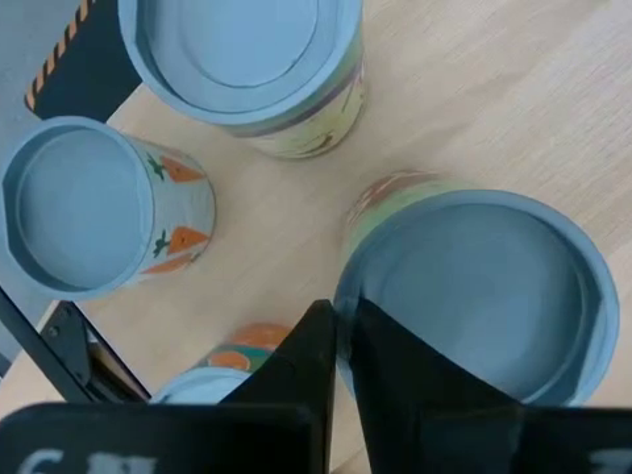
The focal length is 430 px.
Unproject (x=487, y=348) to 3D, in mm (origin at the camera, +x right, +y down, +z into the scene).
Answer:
(47, 31, 119)

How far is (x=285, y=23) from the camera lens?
4.44 inches

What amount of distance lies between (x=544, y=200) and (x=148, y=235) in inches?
6.03

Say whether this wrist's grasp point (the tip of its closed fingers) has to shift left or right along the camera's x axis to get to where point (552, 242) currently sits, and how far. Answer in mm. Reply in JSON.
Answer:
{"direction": "right", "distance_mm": 55}

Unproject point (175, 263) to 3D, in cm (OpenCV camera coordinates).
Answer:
(-5.9, 1.1, 17.8)

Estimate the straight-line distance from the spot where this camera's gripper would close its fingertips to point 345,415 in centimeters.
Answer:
10.2

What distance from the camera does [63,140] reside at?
14.9 centimetres

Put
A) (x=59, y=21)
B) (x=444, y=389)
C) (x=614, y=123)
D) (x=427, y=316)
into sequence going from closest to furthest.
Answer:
(x=444, y=389), (x=427, y=316), (x=614, y=123), (x=59, y=21)

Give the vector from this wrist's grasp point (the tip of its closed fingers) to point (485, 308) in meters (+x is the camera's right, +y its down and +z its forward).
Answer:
(0.040, -0.001, 0.007)

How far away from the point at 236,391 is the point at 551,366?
9.3cm

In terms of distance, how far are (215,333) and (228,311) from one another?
1.3 cm

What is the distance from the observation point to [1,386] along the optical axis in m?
0.396

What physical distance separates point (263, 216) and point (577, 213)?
0.425 ft

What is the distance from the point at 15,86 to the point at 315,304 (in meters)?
1.570

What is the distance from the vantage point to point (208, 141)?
19.6 centimetres

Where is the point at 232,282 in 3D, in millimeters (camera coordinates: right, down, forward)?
(-39, 21, 199)

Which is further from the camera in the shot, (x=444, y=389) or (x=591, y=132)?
(x=591, y=132)

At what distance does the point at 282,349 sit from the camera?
7.6 cm

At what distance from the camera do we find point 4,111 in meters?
1.284

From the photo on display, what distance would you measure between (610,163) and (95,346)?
38.5cm

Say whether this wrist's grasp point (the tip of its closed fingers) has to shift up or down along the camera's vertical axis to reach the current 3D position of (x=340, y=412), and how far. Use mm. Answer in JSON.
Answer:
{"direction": "down", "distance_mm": 59}

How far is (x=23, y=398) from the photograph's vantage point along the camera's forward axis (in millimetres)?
389

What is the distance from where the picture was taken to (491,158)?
17.7 cm

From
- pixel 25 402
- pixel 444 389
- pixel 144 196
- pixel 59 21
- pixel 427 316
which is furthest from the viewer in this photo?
pixel 59 21

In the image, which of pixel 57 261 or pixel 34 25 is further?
pixel 34 25

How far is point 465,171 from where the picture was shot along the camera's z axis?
0.178 metres

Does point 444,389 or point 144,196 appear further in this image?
point 144,196
